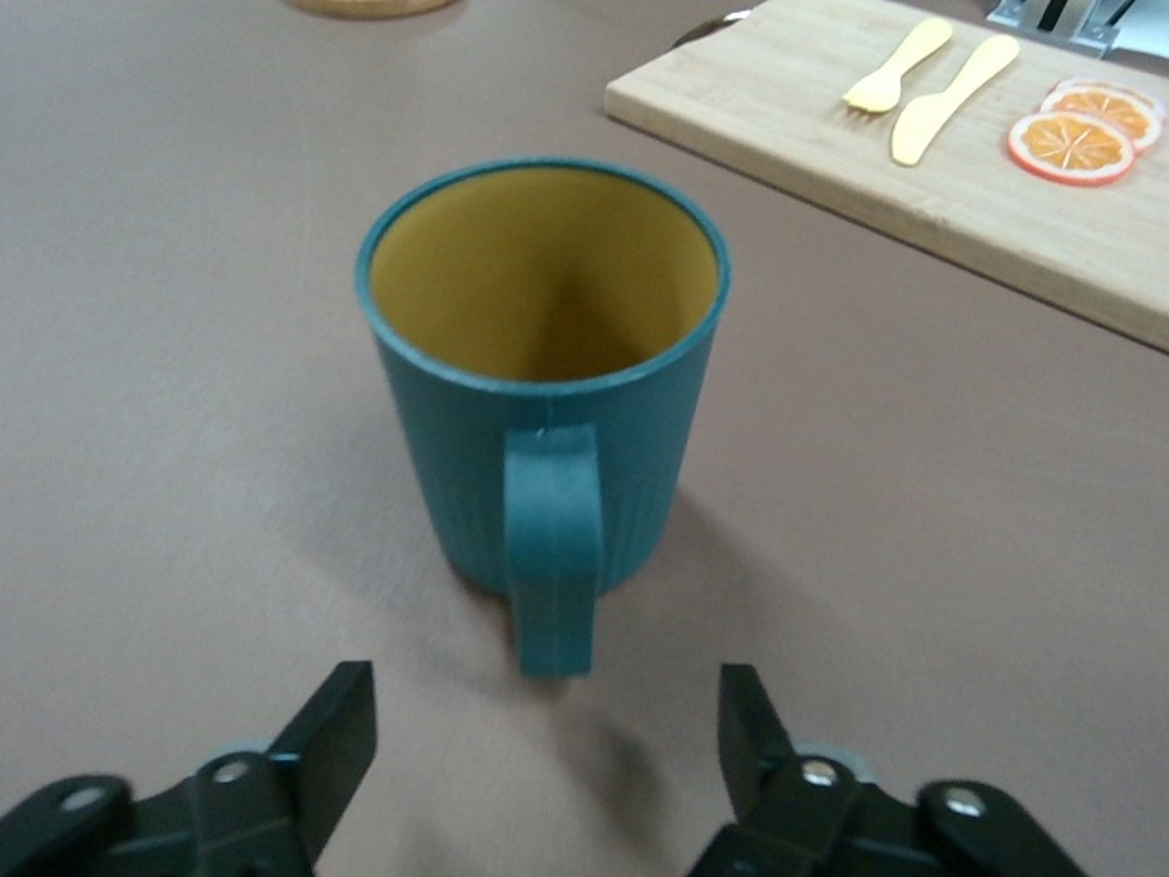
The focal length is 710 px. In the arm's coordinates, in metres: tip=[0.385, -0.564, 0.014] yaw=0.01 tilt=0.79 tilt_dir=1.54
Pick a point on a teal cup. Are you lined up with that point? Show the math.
Teal cup: at (541, 296)
Where the gripper would land if it went straight down: (547, 746)
Error right in the image ≈ -0.004 m
Error up in the image ≈ 0.112 m
Image right, in the arm's axes = (cos(yaw), sin(yaw)) = (cos(0.01), sin(0.01)) = (1.000, 0.010)
Image up, in the arm's axes = (-sin(yaw), cos(yaw)) = (-0.010, 1.000)
Move = error right * image right + error up * image up = -0.004 * (1.000, 0.010) + 0.112 * (-0.010, 1.000) = (-0.005, 0.112) m
Target = tip + move = (0.385, -0.564) + (-0.005, 0.112) = (0.380, -0.452) m
Length of the move = sqrt((-0.005)^2 + 0.112^2) = 0.112 m
Lined up (within 0.02 m)? 0.112 >= 0.02, so no
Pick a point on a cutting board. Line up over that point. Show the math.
Cutting board: at (744, 95)
Where the gripper would land if it went straight down: (547, 746)
Error right in the image ≈ 0.098 m
Error up in the image ≈ 0.339 m
Image right, in the arm's axes = (cos(yaw), sin(yaw)) = (cos(0.01), sin(0.01)) = (1.000, 0.010)
Image up, in the arm's axes = (-sin(yaw), cos(yaw)) = (-0.010, 1.000)
Move = error right * image right + error up * image up = 0.098 * (1.000, 0.010) + 0.339 * (-0.010, 1.000) = (0.095, 0.340) m
Target = tip + move = (0.385, -0.564) + (0.095, 0.340) = (0.480, -0.224) m
Length of the move = sqrt(0.095^2 + 0.340^2) = 0.353 m
Lined up to begin with (within 0.02 m)? 0.353 >= 0.02, so no
